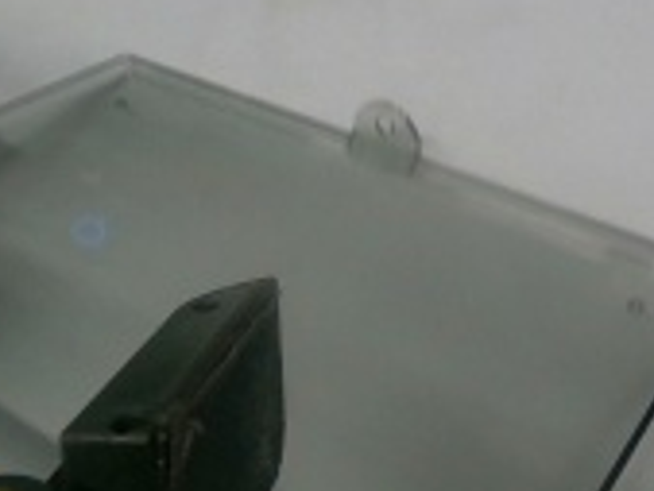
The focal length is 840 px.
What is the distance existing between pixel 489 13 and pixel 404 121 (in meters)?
0.048

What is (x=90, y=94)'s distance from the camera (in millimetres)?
261

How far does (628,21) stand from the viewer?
229mm

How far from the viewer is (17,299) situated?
0.216 meters

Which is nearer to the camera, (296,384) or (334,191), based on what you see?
(296,384)

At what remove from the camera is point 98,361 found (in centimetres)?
19.8

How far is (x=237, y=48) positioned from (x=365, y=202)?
0.254 feet

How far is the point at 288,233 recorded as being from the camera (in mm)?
209

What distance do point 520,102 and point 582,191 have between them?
35mm

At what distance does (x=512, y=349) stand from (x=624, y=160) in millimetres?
60

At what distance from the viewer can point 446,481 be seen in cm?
15.9

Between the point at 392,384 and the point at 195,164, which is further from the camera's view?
the point at 195,164

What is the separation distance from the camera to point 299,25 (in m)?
0.260

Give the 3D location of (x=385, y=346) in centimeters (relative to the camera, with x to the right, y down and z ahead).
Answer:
(1.3, 2.2, 18.2)

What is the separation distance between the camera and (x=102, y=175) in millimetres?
237

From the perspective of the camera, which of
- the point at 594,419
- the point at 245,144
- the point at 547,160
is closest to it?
the point at 594,419

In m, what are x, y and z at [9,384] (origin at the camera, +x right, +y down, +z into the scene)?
(-0.070, 0.032, 0.200)

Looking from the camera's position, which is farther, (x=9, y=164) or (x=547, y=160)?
(x=9, y=164)

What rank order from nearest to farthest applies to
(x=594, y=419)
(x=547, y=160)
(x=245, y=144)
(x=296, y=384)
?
(x=594, y=419)
(x=296, y=384)
(x=547, y=160)
(x=245, y=144)

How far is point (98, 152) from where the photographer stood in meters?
0.244

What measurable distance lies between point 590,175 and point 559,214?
0.55 inches

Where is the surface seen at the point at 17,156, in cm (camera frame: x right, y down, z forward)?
(-8.4, -2.4, 25.1)
